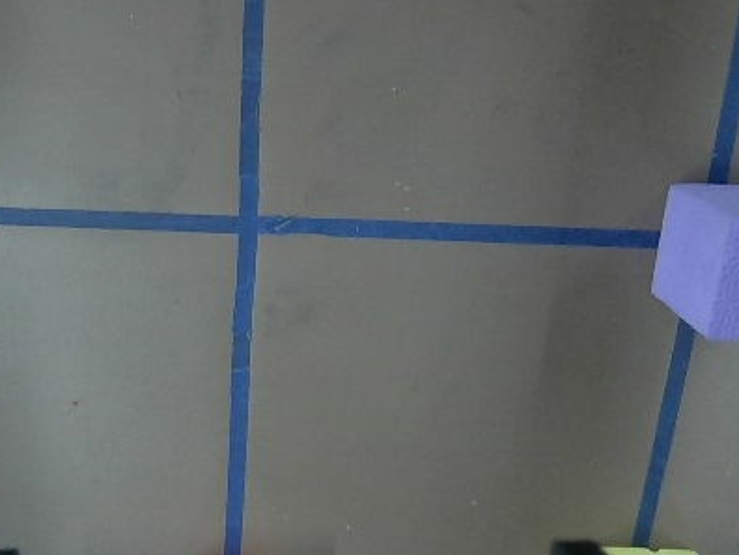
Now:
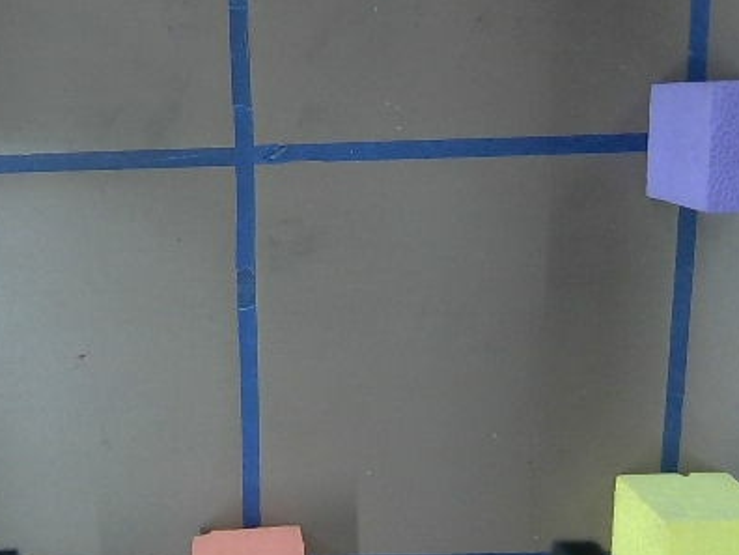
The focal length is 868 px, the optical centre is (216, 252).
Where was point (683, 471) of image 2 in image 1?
[653, 547]
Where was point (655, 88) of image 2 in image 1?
[674, 190]
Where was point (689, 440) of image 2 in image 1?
[663, 519]
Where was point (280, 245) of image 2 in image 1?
[278, 313]
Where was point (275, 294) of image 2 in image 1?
[269, 359]
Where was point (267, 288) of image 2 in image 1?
[262, 353]
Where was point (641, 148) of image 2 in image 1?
[650, 245]
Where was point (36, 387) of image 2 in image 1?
[29, 428]
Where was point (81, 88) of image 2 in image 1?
[85, 147]
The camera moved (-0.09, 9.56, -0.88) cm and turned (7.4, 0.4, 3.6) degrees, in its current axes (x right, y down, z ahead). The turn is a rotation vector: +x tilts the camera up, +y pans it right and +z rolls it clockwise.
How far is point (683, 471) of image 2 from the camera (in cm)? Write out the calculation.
Match in image 1: (653, 547)
Lens distortion: small
Without the rotation = (653, 547) rotated by (-7.4, -0.4, -3.6) degrees = (690, 647)
Shift in y = 647 - 471 = 176 px
Pixels from centre = 647 - 252 = 395 px
Depth = (focal length · move down - pixels from centre · move ahead) / shift = (868 · 9.56 - 395 · (-0.88)) / 176 = (8298.08 - (-347.6)) / 176 = 8645.68 / 176 = 49.1 cm
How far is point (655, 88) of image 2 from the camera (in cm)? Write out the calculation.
Match in image 1: (674, 190)
Lens distortion: small
Without the rotation = (674, 190) rotated by (-7.4, -0.4, -3.6) degrees = (664, 274)
Shift in y = 274 - 88 = 186 px
Pixels from centre = 274 - 252 = 22 px
Depth = (focal length · move down - pixels from centre · move ahead) / shift = (868 · 9.56 - 22 · (-0.88)) / 186 = (8298.08 - (-19.36)) / 186 = 8317.44 / 186 = 44.7 cm
